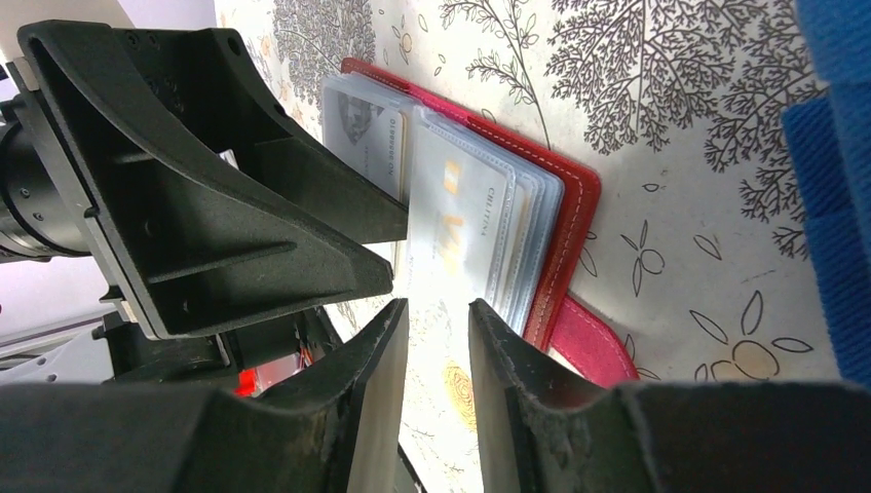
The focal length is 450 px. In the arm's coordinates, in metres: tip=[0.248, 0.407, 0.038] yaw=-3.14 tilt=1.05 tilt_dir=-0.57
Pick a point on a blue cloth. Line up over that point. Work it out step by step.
Blue cloth: pixel (833, 226)
Where the gripper would land: (483, 290)
Error right in the image ≈ 0.088 m
Error up in the image ≈ 0.049 m
Image right, in the arm's axes = (cos(yaw), sin(yaw)) = (cos(-3.14), sin(-3.14)) = (-1.000, -0.002)
Image up, in the arm's axes = (-sin(yaw), cos(yaw)) = (0.002, -1.000)
Move = error right · image right + error up · image up = 0.088 · (-1.000, -0.002) + 0.049 · (0.002, -1.000) = (-0.088, -0.049) m
New position = tip + move = (0.248, 0.407) + (-0.088, -0.049) = (0.160, 0.358) m
Distance to move = √((-0.088)² + (-0.049)²) = 0.101 m
Already lined up (within 0.02 m)? 0.101 ≥ 0.02, so no
